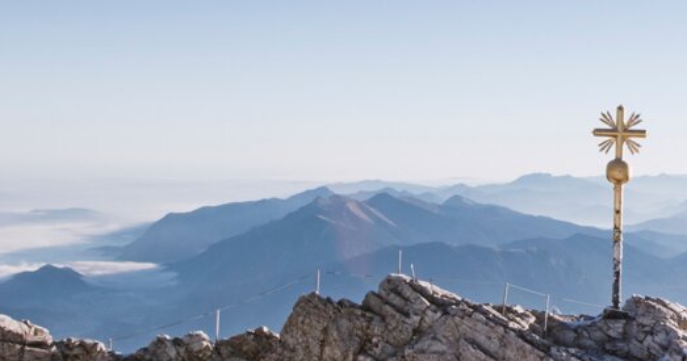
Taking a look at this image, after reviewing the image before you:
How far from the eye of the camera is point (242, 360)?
33363 millimetres

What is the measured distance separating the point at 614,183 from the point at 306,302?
12611 mm

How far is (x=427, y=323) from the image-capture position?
1262 inches

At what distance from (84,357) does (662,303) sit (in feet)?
71.7

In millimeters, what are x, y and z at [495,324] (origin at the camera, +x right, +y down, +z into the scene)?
(5225, 4988, 31310)

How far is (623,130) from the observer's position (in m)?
34.6

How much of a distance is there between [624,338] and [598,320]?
1.35m

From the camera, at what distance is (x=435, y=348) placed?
30938 millimetres

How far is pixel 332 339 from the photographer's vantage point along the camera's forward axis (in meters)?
32.1

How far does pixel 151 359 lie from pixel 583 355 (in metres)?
15.7

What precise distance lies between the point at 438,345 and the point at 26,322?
1746 cm

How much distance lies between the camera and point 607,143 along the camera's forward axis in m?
35.2

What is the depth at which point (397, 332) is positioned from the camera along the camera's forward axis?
32.2m

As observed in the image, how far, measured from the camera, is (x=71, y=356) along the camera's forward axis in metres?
33.8

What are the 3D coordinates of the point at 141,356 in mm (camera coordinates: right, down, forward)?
(-7679, 6690, 33851)

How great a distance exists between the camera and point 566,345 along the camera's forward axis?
105ft

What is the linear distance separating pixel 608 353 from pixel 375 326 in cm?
813

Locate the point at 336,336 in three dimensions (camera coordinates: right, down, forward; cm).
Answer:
(-24, 558, 3211)
